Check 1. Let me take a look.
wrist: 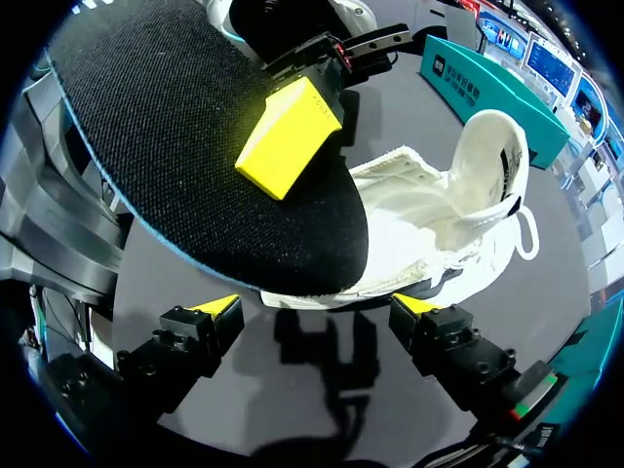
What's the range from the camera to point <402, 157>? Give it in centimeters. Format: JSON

{"estimate_cm": 10.9}

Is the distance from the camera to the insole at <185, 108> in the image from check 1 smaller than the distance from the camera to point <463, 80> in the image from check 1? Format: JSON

{"estimate": true}

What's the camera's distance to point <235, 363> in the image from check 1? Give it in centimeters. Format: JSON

{"estimate_cm": 15.9}

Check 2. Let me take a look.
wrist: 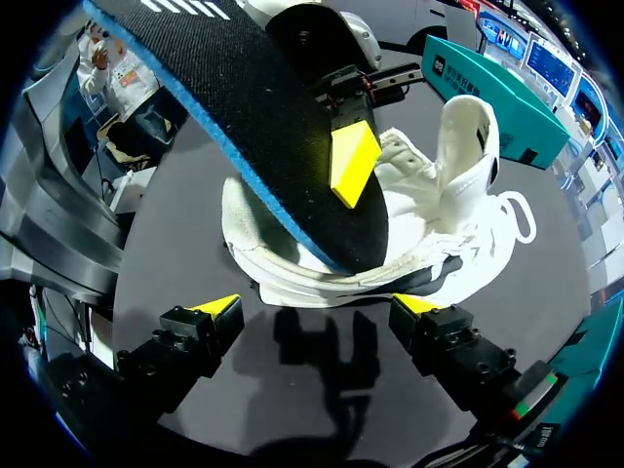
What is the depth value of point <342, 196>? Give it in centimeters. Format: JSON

{"estimate_cm": 9.0}

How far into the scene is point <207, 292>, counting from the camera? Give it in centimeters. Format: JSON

{"estimate_cm": 19.4}

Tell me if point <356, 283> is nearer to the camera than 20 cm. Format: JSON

{"estimate": true}

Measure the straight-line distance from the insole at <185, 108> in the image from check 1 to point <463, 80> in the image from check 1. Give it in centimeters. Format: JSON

{"estimate_cm": 48.8}

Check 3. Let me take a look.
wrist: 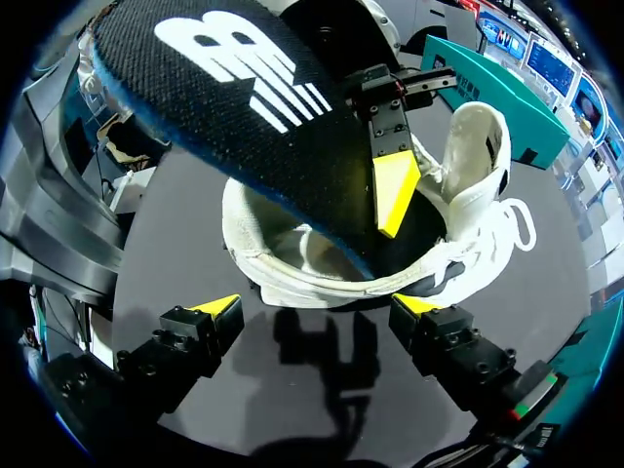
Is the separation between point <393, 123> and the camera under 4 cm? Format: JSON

{"estimate": false}

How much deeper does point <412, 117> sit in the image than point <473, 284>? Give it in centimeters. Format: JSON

{"estimate_cm": 17.6}

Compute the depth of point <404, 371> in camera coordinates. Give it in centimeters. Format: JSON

{"estimate_cm": 14.8}

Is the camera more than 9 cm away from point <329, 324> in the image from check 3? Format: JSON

{"estimate": true}

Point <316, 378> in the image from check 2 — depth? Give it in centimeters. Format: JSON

{"estimate_cm": 15.2}

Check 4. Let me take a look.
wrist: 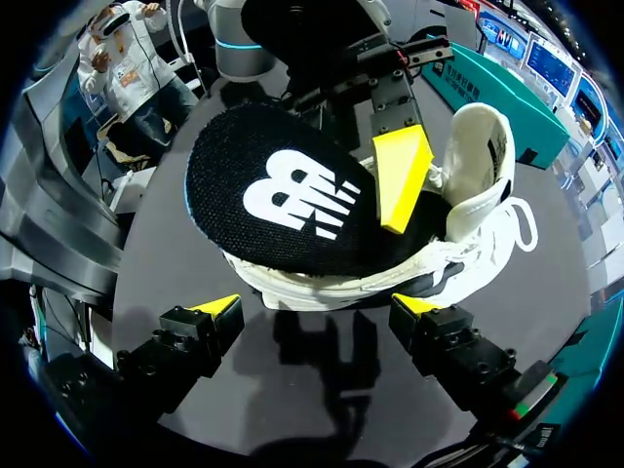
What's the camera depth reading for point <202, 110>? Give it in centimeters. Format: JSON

{"estimate_cm": 37.6}

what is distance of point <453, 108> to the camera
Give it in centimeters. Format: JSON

{"estimate_cm": 33.6}

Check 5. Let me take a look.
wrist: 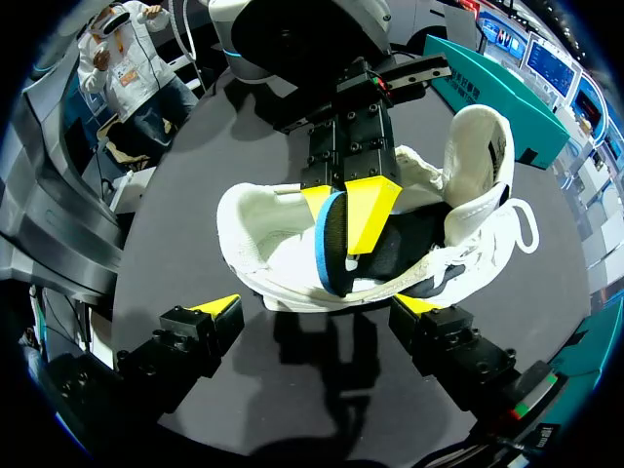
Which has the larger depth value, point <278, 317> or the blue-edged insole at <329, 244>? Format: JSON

{"estimate": "point <278, 317>"}

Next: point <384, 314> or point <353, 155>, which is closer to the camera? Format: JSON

{"estimate": "point <353, 155>"}

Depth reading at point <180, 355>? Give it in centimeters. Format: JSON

{"estimate_cm": 4.7}

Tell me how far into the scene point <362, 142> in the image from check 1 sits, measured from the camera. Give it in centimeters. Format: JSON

{"estimate_cm": 28.5}

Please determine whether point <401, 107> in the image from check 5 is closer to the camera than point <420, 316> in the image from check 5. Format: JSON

{"estimate": false}

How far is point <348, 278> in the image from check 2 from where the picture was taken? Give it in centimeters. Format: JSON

{"estimate_cm": 10.8}

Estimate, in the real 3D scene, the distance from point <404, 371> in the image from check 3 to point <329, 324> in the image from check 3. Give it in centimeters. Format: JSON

{"estimate_cm": 9.0}

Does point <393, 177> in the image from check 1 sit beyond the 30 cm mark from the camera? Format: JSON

{"estimate": false}

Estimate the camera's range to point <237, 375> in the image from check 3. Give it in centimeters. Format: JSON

{"estimate_cm": 15.2}

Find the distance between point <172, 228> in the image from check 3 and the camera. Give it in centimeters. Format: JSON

{"estimate_cm": 23.3}

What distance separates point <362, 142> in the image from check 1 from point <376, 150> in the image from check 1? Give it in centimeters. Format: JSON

{"estimate_cm": 2.3}

